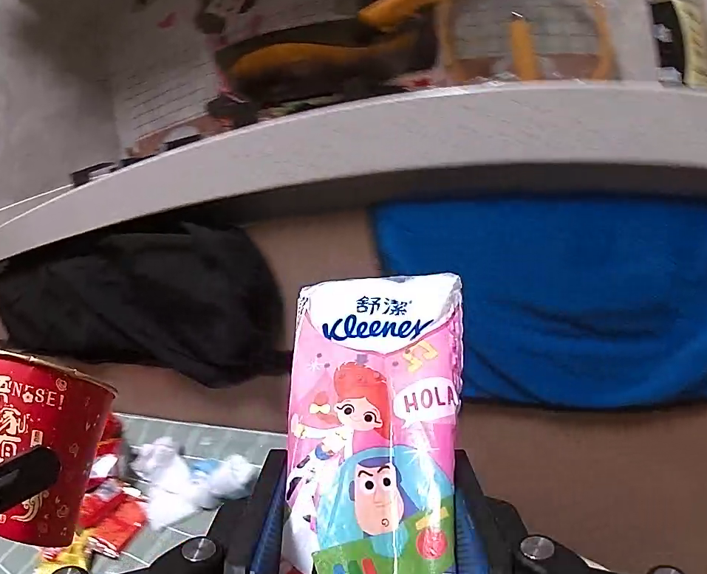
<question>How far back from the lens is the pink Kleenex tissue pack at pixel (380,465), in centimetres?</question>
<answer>The camera is 9.8 cm from the pink Kleenex tissue pack at pixel (380,465).</answer>
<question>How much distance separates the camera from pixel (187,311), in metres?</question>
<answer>It's about 0.437 m away.</answer>
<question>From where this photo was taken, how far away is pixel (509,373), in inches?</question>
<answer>Pixel (509,373) sits about 13.5 in away.</answer>
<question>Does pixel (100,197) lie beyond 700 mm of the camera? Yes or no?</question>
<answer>No.</answer>
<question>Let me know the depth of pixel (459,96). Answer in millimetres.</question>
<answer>I'd estimate 276 mm.</answer>
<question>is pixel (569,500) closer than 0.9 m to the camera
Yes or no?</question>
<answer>Yes.</answer>
